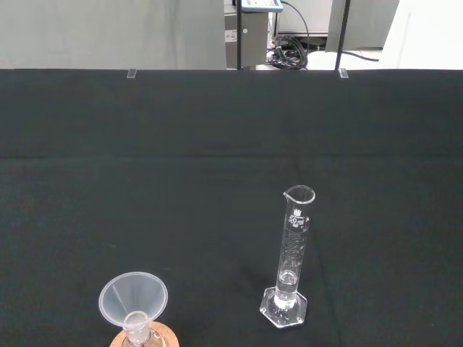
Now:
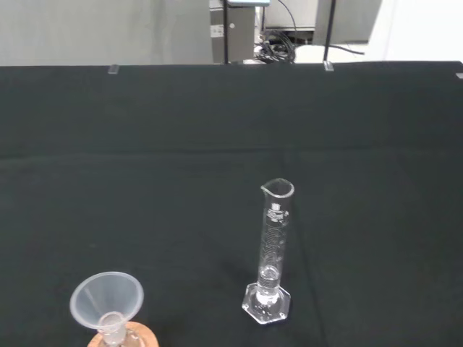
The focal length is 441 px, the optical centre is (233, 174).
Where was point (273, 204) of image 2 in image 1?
[295, 210]
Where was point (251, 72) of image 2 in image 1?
[267, 79]
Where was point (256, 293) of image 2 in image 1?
[274, 297]
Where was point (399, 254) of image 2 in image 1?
[415, 262]
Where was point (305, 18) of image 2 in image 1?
[318, 24]
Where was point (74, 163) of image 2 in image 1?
[94, 165]
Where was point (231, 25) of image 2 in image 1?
[244, 30]
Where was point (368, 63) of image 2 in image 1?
[382, 71]
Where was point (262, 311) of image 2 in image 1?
[280, 315]
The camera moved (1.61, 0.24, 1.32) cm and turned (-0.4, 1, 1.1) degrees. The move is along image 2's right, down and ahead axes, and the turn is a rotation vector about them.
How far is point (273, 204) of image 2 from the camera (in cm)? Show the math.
In image 1: (295, 210)
Lens distortion: small
With the camera's turn undone = (295, 210) rotated by (0.4, -1, -1.1) degrees = (288, 206)
Disparity in x = 288 - 273 = 15 px
Pixels from centre = 288 - 233 = 55 px
Depth = (focal length · move right - pixels from centre · move ahead) / disparity = (441 · 1.61 - 55 · 1.32) / 15 = (710.01 - 72.6) / 15 = 637.41 / 15 = 42.5 cm
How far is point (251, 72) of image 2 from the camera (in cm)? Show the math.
In image 1: (267, 79)
Lens distortion: small
With the camera's turn undone = (267, 79) rotated by (0.4, -1, -1.1) degrees = (257, 75)
Disparity in x = 257 - 251 = 6 px, too small to triangulate
Depth by eye ≈ 100.0 cm
